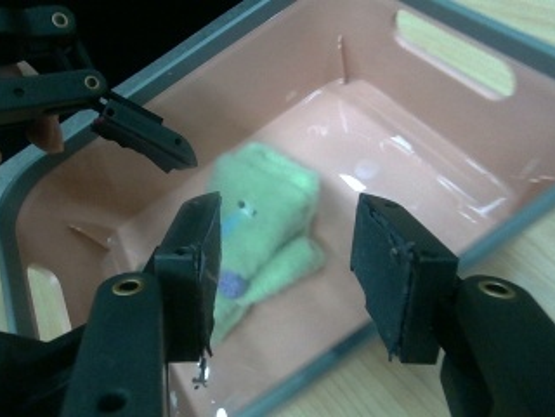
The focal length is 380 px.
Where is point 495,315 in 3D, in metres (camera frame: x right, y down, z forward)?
(0.036, 0.018, 0.064)

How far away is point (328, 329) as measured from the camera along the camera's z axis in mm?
216

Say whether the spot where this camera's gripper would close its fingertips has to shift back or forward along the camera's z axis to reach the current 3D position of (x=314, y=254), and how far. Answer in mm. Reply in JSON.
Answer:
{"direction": "forward", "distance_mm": 93}

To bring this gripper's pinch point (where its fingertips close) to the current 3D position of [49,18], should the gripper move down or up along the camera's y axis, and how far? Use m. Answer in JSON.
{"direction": "up", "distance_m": 0.080}

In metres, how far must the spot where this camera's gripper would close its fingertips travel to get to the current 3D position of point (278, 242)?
0.09

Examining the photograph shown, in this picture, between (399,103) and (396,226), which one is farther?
(399,103)

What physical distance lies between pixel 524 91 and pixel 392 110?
0.329ft

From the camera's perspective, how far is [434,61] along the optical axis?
0.733 feet

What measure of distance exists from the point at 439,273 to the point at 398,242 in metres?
0.01

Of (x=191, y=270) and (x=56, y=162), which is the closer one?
(x=191, y=270)

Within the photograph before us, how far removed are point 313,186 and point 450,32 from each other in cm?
10.5

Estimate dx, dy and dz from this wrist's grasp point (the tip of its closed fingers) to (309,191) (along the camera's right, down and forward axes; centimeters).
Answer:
(1.6, -1.5, 8.8)

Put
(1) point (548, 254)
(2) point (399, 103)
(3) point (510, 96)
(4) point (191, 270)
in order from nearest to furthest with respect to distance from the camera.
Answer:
(4) point (191, 270) → (3) point (510, 96) → (1) point (548, 254) → (2) point (399, 103)

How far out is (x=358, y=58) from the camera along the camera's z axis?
278 mm

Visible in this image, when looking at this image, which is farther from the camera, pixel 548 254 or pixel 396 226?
pixel 548 254

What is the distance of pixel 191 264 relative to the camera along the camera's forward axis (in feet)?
0.23

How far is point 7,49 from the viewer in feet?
0.45

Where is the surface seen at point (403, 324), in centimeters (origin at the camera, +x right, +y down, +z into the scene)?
(2.5, 2.3, 7.8)

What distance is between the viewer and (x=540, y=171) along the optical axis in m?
0.20

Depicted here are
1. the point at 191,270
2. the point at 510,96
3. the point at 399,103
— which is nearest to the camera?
the point at 191,270

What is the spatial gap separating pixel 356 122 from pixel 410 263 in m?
0.22

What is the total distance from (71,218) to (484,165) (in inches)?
10.54

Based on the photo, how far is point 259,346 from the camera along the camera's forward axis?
0.22 meters

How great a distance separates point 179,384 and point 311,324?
8.7 cm

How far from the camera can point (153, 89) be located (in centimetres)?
23.1

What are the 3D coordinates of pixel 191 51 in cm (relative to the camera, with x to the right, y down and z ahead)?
(-5.4, -9.8, 23.0)

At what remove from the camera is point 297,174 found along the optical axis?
0.682 ft
